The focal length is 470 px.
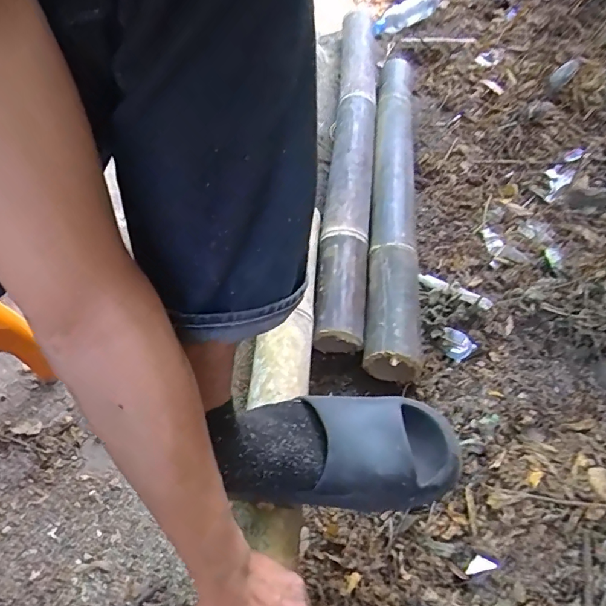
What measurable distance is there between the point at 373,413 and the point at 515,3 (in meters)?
1.573

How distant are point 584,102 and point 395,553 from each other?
1202mm

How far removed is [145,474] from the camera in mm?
342

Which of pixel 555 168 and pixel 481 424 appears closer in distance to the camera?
pixel 481 424

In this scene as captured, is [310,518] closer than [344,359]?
Yes

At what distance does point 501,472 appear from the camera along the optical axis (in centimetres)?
61.6

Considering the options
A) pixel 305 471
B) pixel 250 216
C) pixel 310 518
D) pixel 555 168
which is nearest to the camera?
pixel 250 216

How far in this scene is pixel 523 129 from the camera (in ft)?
3.599

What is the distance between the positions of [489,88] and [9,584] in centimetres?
138.4

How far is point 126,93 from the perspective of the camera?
0.268m

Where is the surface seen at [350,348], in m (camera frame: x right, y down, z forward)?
(0.076, 0.073, 0.742)

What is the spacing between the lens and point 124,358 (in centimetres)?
29.5

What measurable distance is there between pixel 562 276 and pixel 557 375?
0.609 feet

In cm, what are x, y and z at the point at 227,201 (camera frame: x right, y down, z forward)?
(-4.9, -6.6, 30.7)

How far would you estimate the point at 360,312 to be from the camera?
0.742m

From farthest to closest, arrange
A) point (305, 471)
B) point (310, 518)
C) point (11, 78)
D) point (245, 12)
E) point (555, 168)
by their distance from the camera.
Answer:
point (555, 168), point (310, 518), point (305, 471), point (245, 12), point (11, 78)

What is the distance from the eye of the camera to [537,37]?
1346 mm

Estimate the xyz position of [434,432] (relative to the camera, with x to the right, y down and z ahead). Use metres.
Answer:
(0.137, 0.136, 0.485)

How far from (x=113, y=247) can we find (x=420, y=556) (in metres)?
0.517

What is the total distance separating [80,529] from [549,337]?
72.6 centimetres

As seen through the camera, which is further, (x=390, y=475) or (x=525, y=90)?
(x=525, y=90)

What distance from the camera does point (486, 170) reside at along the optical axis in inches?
40.63

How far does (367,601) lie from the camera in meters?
0.526
